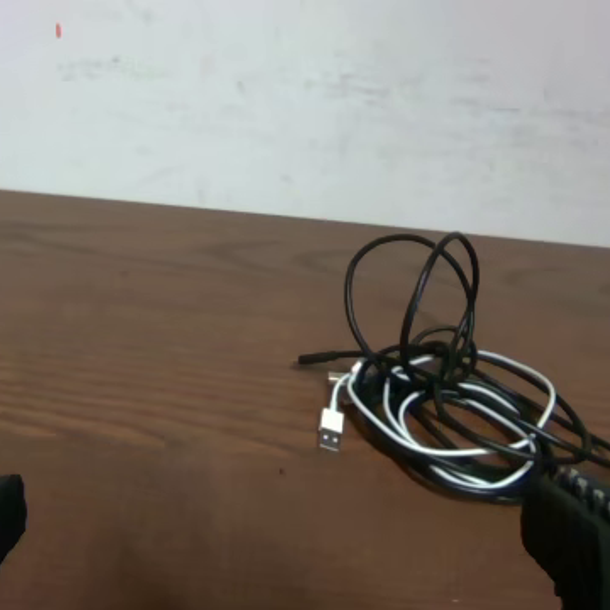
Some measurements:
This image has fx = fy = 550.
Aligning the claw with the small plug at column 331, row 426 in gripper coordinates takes 33 millimeters to the right and 138 millimeters down.
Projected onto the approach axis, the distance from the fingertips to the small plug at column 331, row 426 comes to 194 millimeters.
